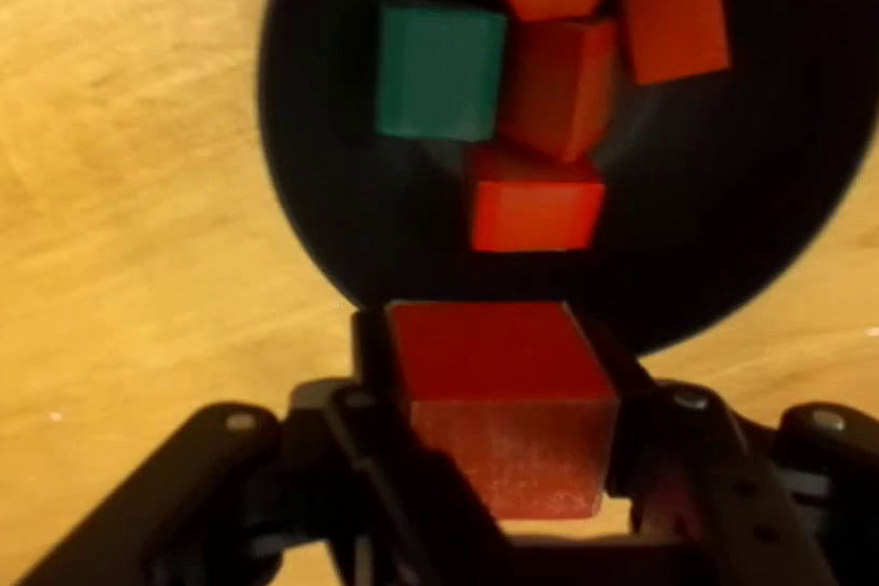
<question>If the red block seen at (507, 389) is ranked as less distant from the camera than the green block seen at (441, 48), is that ranking correct or wrong?</question>
<answer>correct</answer>
<question>Does a leftward nudge carry the bowl seen at (730, 152) away from the centre or toward the centre of the image?</question>
<answer>toward the centre</answer>
<question>A rangefinder aimed at the red block seen at (507, 389) accidentally measured the green block seen at (441, 48) instead. Is the resulting reading for the red block seen at (507, 389) too low or too high?</question>
<answer>too high</answer>
